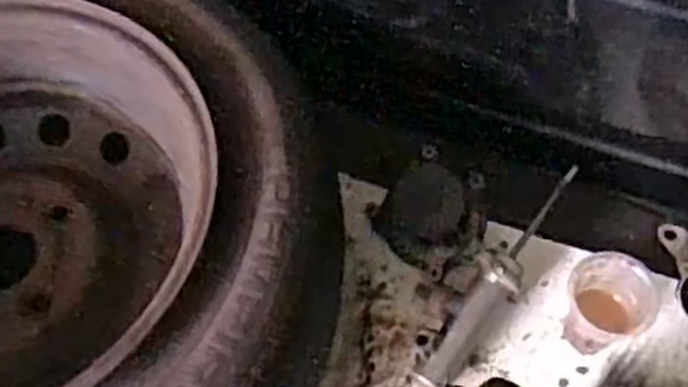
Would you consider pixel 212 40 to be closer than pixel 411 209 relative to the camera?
Yes

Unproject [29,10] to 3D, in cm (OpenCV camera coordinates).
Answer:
(-26.0, -15.2, 74.7)

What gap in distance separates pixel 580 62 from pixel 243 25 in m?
0.29

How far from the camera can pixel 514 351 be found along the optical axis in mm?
771

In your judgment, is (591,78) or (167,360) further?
(591,78)

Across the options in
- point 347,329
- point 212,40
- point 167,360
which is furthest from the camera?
point 347,329

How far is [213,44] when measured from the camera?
69.4cm

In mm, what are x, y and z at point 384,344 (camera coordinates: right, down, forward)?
(35, 129, 782)

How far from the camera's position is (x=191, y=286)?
622mm

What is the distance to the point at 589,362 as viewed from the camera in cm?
77.0

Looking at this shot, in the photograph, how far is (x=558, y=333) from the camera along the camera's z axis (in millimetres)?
782

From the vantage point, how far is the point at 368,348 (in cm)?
78.0

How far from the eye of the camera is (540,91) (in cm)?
74.7

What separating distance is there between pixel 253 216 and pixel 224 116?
0.09 metres

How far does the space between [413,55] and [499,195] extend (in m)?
0.15

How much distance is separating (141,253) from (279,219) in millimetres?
166

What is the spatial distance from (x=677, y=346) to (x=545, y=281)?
0.12 metres

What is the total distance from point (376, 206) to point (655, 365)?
27.7cm

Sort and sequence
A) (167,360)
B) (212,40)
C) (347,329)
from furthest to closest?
(347,329) > (212,40) > (167,360)

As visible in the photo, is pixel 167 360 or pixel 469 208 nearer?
pixel 167 360

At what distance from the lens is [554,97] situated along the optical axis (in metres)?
0.75

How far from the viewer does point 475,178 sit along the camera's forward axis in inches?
31.04

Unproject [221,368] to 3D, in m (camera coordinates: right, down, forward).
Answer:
(-0.079, 0.112, 0.594)
